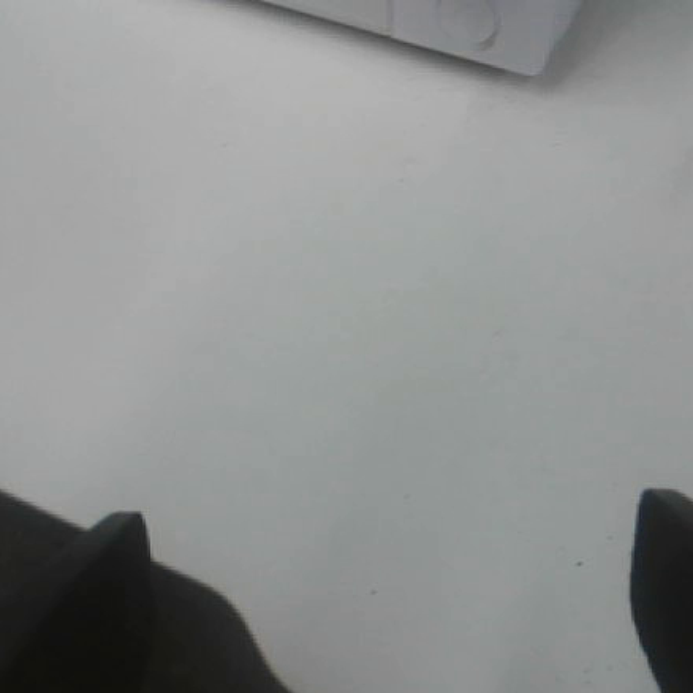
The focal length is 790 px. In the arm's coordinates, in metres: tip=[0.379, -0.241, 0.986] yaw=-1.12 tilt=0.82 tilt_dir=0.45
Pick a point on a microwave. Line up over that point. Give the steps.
Microwave: at (510, 35)
Going straight down, the gripper lands at: (365, 674)
Offset right in the picture ≈ 0.078 m
Offset up in the picture ≈ 0.317 m
Picture right, in the arm's axes = (cos(yaw), sin(yaw)) = (cos(-1.12), sin(-1.12)) = (0.436, -0.900)
Picture up, in the arm's axes = (-sin(yaw), cos(yaw)) = (0.900, 0.436)
Move = offset right * picture right + offset up * picture up = 0.078 * (0.436, -0.900) + 0.317 * (0.900, 0.436) = (0.319, 0.068) m
New position = tip + move = (0.379, -0.241) + (0.319, 0.068) = (0.698, -0.173) m
Distance to move = sqrt(0.319^2 + 0.068^2) = 0.326 m
Already lined up (within 0.02 m)? 0.326 >= 0.02, so no
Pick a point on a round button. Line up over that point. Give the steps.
Round button: at (475, 30)
Going straight down, the gripper lands at: (365, 674)
Offset right in the picture ≈ 0.061 m
Offset up in the picture ≈ 0.325 m
Picture right, in the arm's axes = (cos(yaw), sin(yaw)) = (cos(-1.12), sin(-1.12)) = (0.436, -0.900)
Picture up, in the arm's axes = (-sin(yaw), cos(yaw)) = (0.900, 0.436)
Move = offset right * picture right + offset up * picture up = 0.061 * (0.436, -0.900) + 0.325 * (0.900, 0.436) = (0.319, 0.087) m
New position = tip + move = (0.379, -0.241) + (0.319, 0.087) = (0.698, -0.154) m
Distance to move = sqrt(0.319^2 + 0.087^2) = 0.331 m
Already lined up (within 0.02 m)? 0.331 >= 0.02, so no
